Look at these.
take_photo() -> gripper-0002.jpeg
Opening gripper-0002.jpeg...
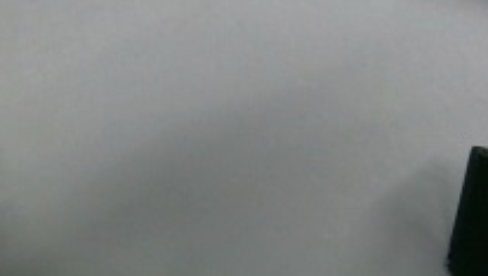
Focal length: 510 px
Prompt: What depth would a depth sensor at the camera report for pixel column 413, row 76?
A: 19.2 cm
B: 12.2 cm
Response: B: 12.2 cm

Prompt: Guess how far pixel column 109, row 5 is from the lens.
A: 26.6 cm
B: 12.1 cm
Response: B: 12.1 cm

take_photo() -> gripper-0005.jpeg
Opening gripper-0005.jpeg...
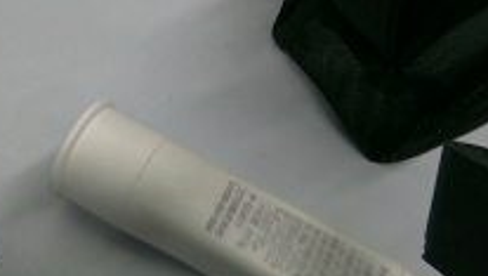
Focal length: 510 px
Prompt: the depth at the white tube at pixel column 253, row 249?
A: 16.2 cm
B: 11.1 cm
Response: B: 11.1 cm

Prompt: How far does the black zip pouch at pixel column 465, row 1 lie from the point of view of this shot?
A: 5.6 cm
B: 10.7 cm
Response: B: 10.7 cm

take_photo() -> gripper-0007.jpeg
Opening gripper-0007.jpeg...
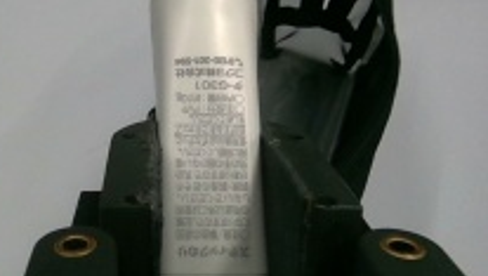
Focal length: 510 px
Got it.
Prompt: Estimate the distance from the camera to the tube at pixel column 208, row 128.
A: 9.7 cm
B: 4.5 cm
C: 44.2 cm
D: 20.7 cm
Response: A: 9.7 cm

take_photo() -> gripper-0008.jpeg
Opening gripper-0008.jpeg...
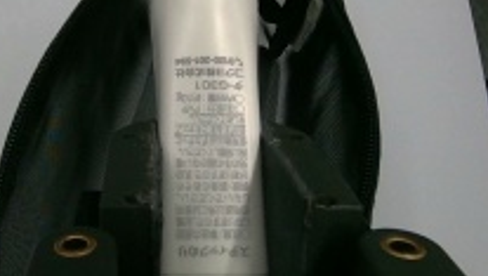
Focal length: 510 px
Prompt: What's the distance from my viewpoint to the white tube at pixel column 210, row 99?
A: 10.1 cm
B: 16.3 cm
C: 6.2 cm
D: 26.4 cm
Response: A: 10.1 cm

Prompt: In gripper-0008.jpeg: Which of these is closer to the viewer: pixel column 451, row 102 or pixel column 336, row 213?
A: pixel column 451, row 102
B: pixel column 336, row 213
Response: B: pixel column 336, row 213

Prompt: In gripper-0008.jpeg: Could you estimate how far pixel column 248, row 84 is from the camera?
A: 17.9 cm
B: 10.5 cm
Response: B: 10.5 cm

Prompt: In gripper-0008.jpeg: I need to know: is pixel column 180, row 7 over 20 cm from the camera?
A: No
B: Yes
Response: A: No

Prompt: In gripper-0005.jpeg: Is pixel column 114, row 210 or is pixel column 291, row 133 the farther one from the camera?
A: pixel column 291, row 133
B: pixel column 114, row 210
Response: A: pixel column 291, row 133

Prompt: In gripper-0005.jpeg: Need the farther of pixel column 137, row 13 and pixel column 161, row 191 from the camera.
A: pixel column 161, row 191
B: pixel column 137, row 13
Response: B: pixel column 137, row 13

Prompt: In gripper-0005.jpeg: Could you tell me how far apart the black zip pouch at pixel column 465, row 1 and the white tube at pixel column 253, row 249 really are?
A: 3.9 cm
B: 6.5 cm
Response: B: 6.5 cm

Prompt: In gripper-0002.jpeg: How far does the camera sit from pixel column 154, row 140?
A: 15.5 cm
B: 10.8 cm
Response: B: 10.8 cm

